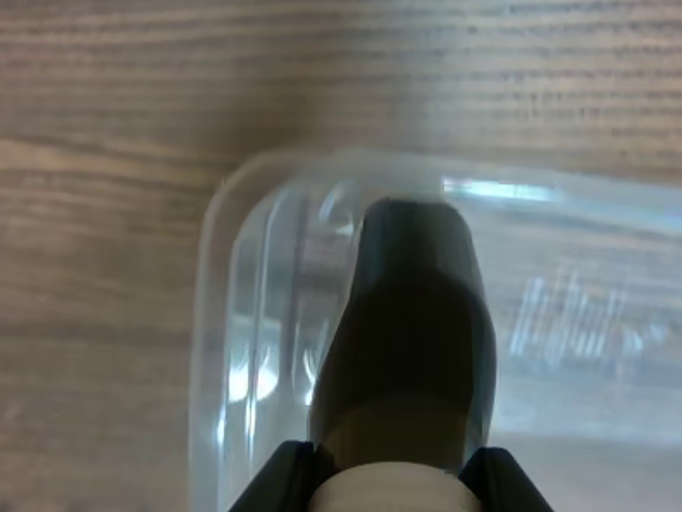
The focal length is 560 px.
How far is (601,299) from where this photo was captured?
0.216 meters

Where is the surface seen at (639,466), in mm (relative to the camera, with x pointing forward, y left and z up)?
(240, -137, -96)

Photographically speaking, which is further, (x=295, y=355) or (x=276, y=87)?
(x=295, y=355)

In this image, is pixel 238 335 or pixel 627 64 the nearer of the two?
pixel 627 64

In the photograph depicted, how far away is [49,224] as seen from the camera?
0.708 ft

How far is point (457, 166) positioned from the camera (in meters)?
0.202

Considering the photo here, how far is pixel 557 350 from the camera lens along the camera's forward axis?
22.4 centimetres

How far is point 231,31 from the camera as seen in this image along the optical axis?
19.2 cm

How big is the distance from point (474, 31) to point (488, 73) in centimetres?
1.4

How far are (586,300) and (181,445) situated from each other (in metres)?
0.181

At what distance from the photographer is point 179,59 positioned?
0.195 m

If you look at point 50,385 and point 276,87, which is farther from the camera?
point 50,385

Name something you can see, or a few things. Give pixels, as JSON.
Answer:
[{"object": "dark bottle", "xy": [415, 324]}]

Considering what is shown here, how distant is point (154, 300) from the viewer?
0.733ft

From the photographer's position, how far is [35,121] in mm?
204

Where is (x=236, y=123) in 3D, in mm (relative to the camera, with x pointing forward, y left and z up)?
(201, 36, 46)

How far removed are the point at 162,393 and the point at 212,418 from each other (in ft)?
0.074
